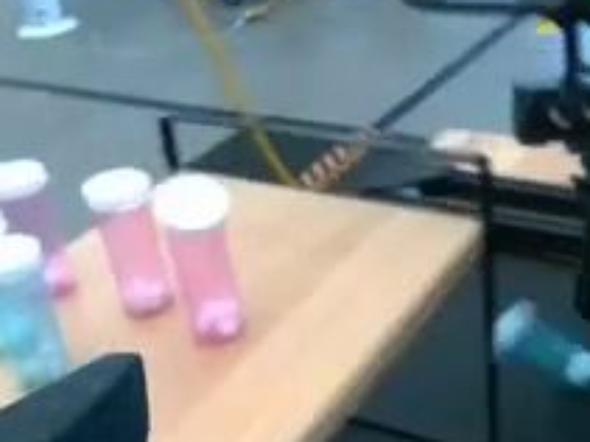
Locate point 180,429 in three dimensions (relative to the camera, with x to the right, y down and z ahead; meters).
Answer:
(-0.041, 0.077, 0.335)

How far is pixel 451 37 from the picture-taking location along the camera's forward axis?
3.673 metres

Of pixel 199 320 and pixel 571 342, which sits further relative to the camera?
pixel 571 342

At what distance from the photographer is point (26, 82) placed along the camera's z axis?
3942 millimetres

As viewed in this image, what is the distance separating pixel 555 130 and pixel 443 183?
289 mm

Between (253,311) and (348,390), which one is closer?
(348,390)

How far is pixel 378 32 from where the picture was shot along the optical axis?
3.840 m

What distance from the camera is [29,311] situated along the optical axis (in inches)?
13.89

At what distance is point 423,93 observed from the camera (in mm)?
3185

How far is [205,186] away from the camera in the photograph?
0.362 metres

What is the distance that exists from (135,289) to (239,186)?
0.122 m

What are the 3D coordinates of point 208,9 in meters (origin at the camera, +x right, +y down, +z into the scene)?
(-0.411, -1.025, 4.486)

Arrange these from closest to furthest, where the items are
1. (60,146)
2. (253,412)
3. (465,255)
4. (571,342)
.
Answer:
(253,412), (465,255), (571,342), (60,146)

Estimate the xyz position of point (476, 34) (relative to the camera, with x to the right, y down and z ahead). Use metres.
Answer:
(0.740, -0.751, 3.642)

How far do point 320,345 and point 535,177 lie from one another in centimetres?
45.5

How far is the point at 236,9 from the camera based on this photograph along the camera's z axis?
441.2cm

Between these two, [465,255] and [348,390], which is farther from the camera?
[465,255]

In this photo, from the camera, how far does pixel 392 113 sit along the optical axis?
3.083 metres

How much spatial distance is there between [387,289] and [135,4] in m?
4.561

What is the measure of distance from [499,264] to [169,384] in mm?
366

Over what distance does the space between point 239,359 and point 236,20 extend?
4.049 m

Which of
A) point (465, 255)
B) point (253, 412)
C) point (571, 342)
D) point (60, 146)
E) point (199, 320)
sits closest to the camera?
point (253, 412)

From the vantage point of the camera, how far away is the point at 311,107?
10.621 feet
